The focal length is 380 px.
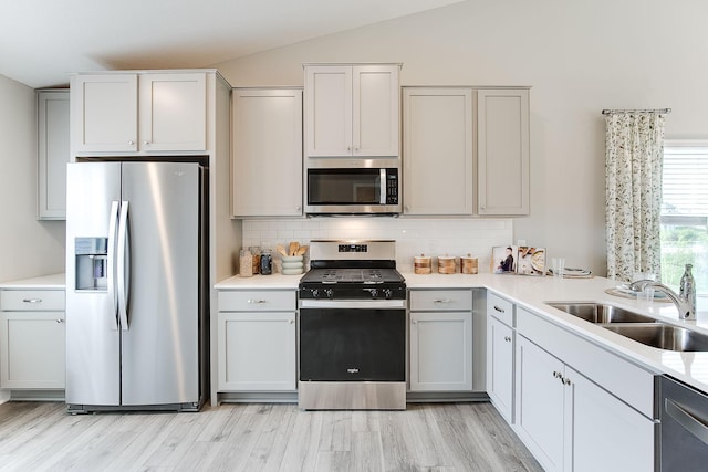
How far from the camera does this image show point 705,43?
130 inches

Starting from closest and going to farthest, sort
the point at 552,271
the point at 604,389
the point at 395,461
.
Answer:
1. the point at 604,389
2. the point at 395,461
3. the point at 552,271

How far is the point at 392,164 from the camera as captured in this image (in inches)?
115

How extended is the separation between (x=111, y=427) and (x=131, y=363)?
0.41m

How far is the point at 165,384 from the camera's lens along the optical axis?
2.62m

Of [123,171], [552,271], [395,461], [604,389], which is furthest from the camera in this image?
[552,271]

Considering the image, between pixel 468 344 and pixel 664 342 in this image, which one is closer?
pixel 664 342

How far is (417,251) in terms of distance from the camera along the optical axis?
337 centimetres

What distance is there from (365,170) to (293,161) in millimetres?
588

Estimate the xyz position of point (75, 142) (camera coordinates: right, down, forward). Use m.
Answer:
(-2.03, -0.68, 2.76)

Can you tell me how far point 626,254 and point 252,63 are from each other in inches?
142

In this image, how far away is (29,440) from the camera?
7.69 feet

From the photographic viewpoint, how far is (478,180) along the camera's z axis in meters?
3.02

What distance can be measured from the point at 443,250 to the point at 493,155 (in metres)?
0.91

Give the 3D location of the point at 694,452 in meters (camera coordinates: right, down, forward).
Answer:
(0.98, 0.62, 1.08)

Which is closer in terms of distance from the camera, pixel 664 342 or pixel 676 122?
pixel 664 342

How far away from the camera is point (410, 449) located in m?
2.24

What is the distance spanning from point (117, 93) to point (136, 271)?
1313mm

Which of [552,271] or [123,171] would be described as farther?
[552,271]

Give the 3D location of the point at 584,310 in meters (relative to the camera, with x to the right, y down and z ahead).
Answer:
(1.26, 0.40, 2.06)

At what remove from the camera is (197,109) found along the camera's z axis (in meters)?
2.76

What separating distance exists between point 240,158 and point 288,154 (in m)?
0.38

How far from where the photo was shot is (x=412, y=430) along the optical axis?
2.45 m
